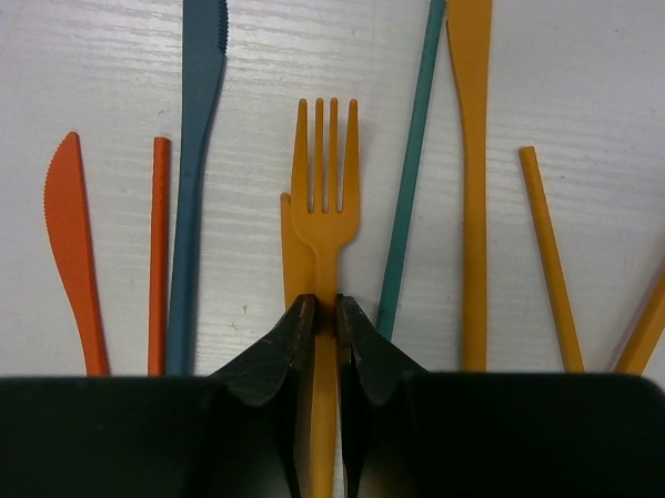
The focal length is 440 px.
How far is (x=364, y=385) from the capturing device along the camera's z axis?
0.073m

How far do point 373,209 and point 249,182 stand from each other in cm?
4.2

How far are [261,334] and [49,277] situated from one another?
0.256ft

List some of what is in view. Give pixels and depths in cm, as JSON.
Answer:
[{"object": "blue knife", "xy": [199, 146], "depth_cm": 14.2}, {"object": "orange handle", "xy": [294, 257], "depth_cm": 14.9}, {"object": "red knife", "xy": [71, 246], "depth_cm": 14.9}, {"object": "teal handle", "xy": [409, 191], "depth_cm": 14.4}, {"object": "orange fork", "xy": [325, 226], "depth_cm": 14.2}, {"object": "red handle", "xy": [159, 257], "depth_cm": 14.9}]

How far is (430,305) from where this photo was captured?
0.503 feet

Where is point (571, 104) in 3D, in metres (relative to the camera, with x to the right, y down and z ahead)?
(0.076, -0.046, 0.140)

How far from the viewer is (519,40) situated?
13.6 cm

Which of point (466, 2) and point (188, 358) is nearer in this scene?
point (466, 2)

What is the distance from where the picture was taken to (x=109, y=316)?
0.508ft

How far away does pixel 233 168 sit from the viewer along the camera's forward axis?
14.4 centimetres

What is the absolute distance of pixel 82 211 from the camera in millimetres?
147

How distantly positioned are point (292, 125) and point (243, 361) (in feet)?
0.269

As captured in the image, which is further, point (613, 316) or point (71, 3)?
point (613, 316)

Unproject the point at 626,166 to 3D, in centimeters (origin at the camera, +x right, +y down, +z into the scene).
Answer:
(9.7, -2.7, 14.4)

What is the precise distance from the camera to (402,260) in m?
0.149

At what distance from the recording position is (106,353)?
0.158 metres

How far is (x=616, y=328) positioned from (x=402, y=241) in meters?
0.083
